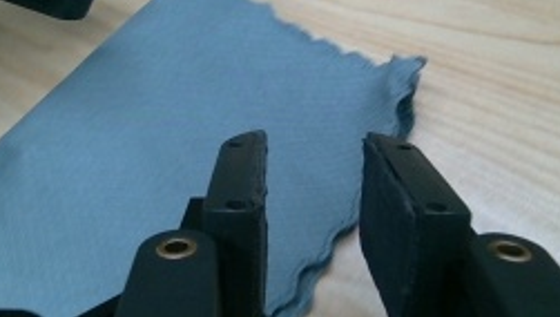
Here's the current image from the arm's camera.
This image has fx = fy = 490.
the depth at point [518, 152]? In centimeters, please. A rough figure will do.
The camera is 15 centimeters from point [518, 152].
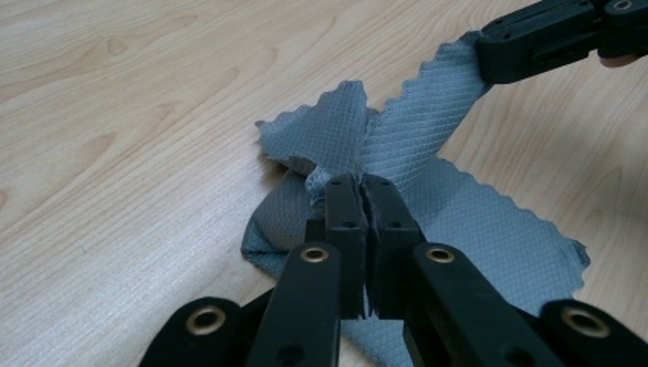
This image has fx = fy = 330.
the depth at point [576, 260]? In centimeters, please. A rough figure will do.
The camera is 18 centimeters from point [576, 260].
